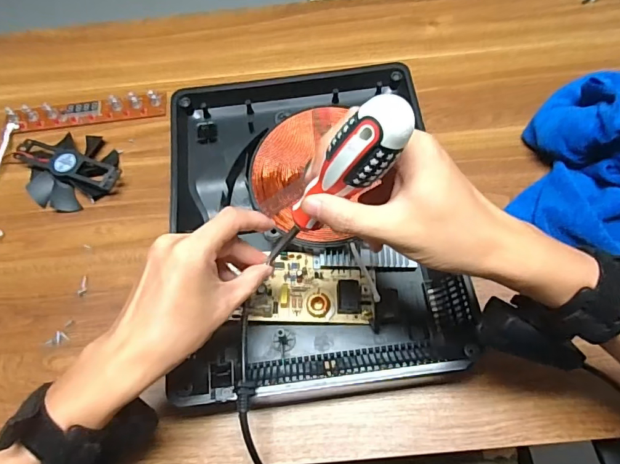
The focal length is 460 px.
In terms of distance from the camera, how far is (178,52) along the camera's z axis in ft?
2.116

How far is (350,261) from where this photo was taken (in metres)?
0.447

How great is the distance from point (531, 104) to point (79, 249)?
0.561 m

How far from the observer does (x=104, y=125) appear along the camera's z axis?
1.882 ft

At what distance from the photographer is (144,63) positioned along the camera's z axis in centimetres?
63.6

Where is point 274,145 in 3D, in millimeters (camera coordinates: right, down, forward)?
(-37, -92, 485)

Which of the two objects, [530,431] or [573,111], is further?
[573,111]

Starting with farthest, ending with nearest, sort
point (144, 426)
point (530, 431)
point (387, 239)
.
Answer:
point (530, 431), point (144, 426), point (387, 239)

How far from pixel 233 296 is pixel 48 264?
28.3 cm

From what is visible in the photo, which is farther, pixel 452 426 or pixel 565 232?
pixel 565 232

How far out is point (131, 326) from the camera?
1.021 feet

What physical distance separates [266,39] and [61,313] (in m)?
0.443

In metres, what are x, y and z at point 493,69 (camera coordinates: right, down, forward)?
(0.238, -0.210, 0.596)

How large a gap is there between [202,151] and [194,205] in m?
0.067

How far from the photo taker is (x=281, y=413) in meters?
0.425

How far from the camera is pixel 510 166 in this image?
525mm

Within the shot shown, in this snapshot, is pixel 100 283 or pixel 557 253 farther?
pixel 100 283

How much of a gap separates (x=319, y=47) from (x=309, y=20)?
2.30 inches

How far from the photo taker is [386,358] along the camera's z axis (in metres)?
0.425

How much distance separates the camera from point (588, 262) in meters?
0.281

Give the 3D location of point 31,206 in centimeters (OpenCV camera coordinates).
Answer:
(-32.5, -3.0, 53.2)

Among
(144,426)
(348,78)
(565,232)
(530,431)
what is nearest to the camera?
(144,426)

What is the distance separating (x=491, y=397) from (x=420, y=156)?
0.864 ft
